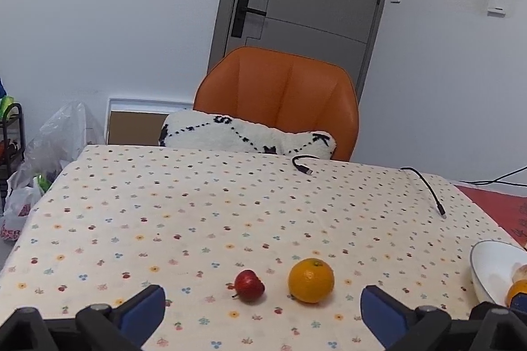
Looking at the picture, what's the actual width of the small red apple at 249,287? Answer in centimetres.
2.2

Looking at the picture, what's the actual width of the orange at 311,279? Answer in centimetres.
3.9

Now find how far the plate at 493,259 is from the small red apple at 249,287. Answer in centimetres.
32.6

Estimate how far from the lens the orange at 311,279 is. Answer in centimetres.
26.6

